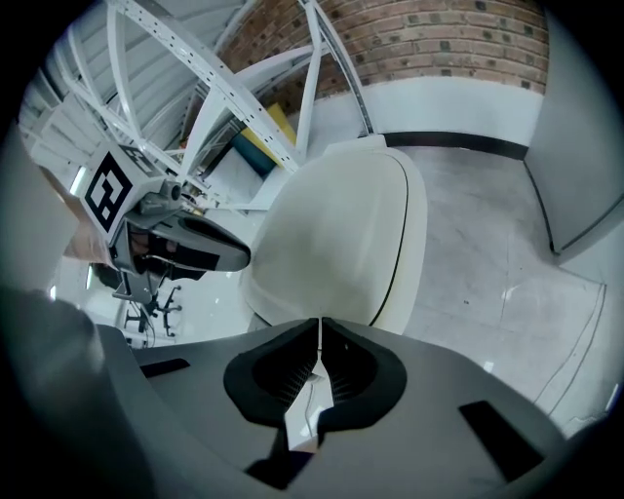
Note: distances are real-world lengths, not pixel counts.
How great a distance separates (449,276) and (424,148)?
680mm

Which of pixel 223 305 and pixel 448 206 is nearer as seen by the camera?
pixel 448 206

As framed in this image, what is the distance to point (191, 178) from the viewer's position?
0.79 m

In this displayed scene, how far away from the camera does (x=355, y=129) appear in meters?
0.64

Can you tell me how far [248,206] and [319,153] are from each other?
1.680 feet

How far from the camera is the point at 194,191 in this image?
1.85m

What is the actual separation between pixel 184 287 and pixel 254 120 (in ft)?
7.22

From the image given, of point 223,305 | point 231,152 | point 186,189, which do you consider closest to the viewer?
point 231,152

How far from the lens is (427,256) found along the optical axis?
0.43m

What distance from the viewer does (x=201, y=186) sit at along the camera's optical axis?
0.85 metres

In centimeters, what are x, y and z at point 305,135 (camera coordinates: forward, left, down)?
(32.8, 3.0, -29.0)

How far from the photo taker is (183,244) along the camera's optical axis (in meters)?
0.10

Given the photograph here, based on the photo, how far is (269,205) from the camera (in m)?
0.71

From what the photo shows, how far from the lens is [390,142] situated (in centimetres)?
68.9

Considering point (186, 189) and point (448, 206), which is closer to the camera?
point (448, 206)

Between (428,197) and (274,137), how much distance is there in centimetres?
60.0

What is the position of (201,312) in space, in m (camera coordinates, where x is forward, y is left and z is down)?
(1.119, 1.099, 0.617)

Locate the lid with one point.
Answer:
(342, 244)
